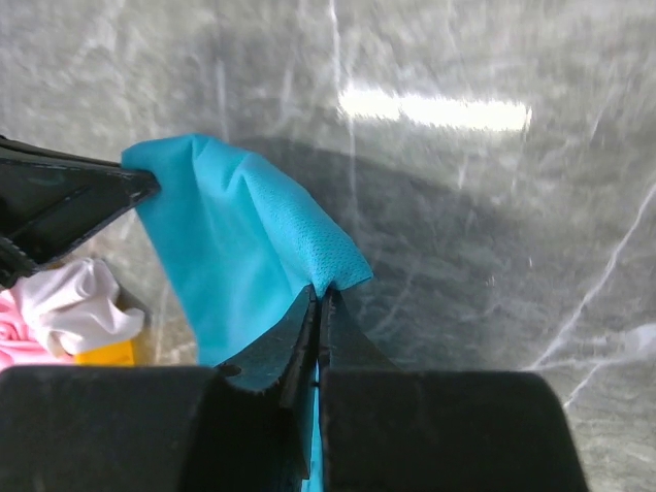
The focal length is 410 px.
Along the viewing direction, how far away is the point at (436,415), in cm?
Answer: around 3.1 centimeters
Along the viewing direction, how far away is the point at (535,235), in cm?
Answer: around 18.7 centimeters
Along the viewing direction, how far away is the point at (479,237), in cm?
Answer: around 20.3 centimeters
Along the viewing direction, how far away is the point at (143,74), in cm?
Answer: around 33.4 centimeters
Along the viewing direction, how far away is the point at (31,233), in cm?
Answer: around 23.0 centimeters
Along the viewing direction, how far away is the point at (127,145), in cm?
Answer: around 37.2 centimeters
